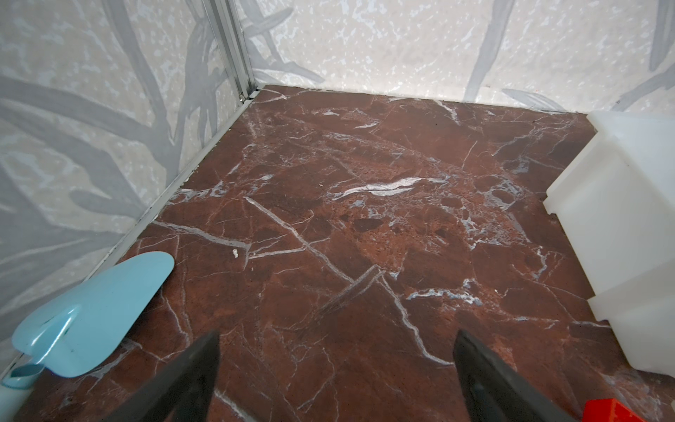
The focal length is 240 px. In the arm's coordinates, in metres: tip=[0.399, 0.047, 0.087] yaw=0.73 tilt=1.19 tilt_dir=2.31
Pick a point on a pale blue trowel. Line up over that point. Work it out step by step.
Pale blue trowel: at (76, 328)
Spot straight below the gripper: (338, 380)
Offset right in the image ≈ -0.167 m
Offset up in the image ≈ 0.025 m
Image right, in the arm's axes = (cos(yaw), sin(yaw)) = (cos(0.73), sin(0.73)) = (0.745, 0.667)
Image up, in the arm's axes = (-sin(yaw), cos(yaw)) = (-0.667, 0.745)
Move = offset right * image right + offset up * image up = -0.167 * (0.745, 0.667) + 0.025 * (-0.667, 0.745) = (-0.141, -0.093) m
New position = tip + move = (0.399, 0.047) + (-0.141, -0.093) = (0.258, -0.046) m
Length of the move = sqrt((-0.141)^2 + (-0.093)^2) = 0.169 m
Lined up to begin with (within 0.02 m)? 0.169 >= 0.02, so no
